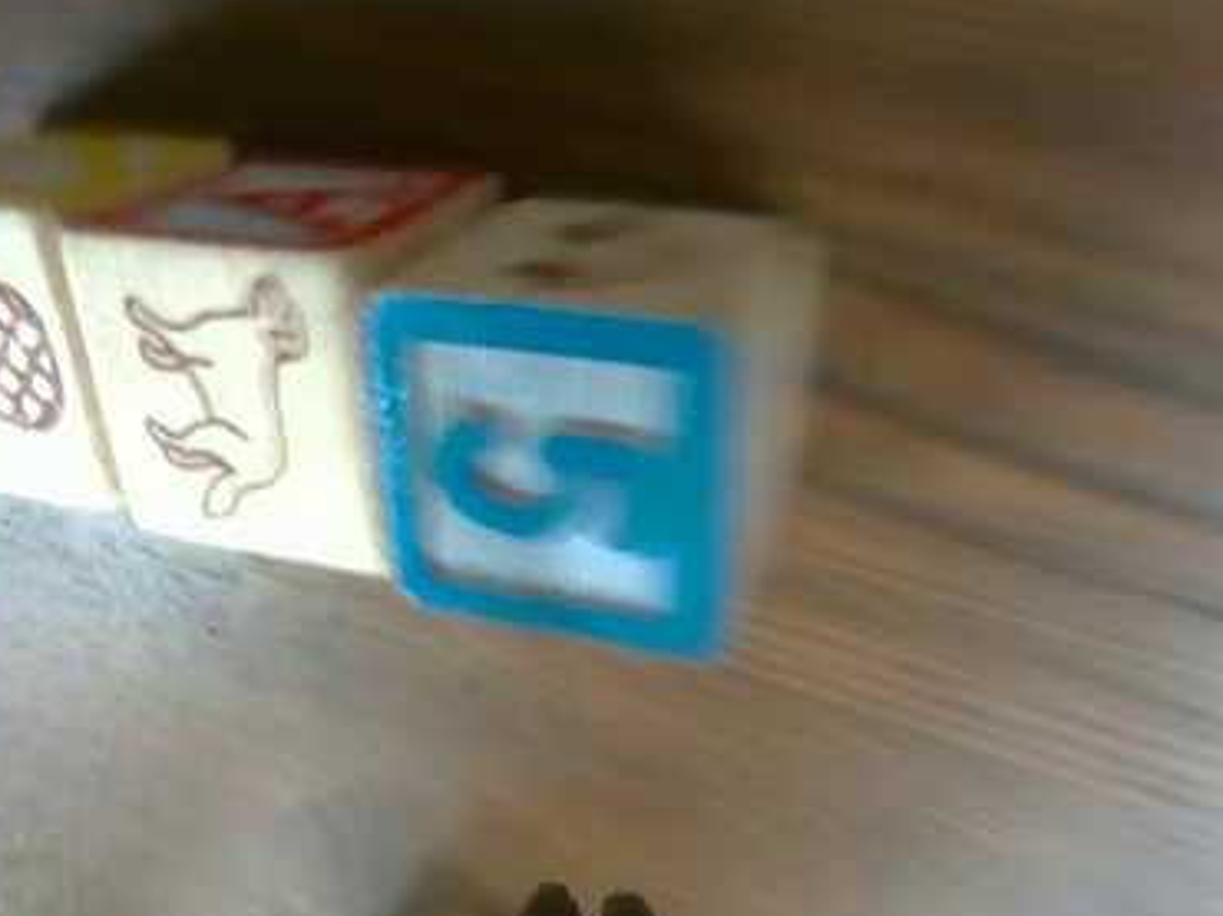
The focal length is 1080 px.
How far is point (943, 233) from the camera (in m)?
0.096
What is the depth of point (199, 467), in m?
0.100
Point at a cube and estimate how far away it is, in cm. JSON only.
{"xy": [596, 335], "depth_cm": 7.9}
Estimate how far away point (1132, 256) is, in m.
0.092
